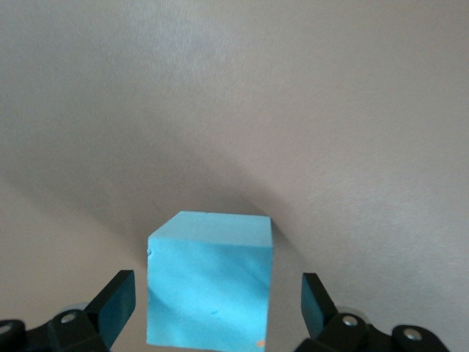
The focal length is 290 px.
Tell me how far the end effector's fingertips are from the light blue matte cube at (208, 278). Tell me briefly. Measured from the fingertips, the light blue matte cube at (208, 278) is 3.0 centimetres away.
